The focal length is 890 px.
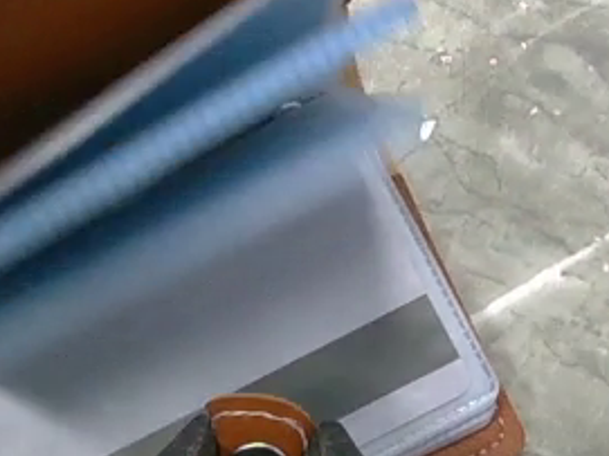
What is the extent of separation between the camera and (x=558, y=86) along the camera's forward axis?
17.6 cm

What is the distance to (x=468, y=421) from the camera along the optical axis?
0.499 feet

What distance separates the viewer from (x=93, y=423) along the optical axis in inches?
6.04

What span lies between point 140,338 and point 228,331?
16 mm

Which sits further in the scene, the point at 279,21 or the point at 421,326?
the point at 421,326

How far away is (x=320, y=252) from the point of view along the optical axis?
160mm

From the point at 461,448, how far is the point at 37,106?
9.1cm

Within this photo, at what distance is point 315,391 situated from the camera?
15.2 centimetres

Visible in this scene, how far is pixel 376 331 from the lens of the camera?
154mm

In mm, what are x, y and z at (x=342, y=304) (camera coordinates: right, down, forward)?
(7, 14, 156)

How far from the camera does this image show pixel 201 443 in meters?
0.129

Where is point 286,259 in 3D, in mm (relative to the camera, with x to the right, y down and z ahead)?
(-3, 6, 160)

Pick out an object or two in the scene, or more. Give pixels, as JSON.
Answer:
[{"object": "pale blue-grey pockets", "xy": [82, 228]}]

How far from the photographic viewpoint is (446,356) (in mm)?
152

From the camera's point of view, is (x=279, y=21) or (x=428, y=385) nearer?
(x=279, y=21)

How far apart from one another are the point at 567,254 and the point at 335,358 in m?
0.050

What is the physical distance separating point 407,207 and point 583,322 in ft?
0.128
